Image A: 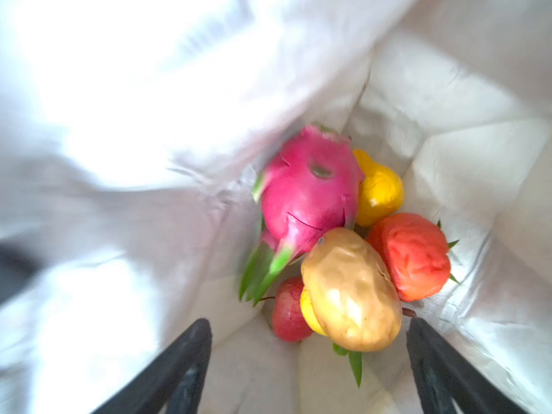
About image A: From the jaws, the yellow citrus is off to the right as seen in the photo.
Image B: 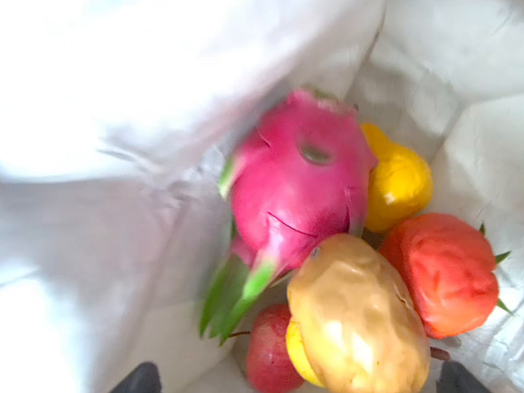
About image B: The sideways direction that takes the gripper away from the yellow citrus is left.
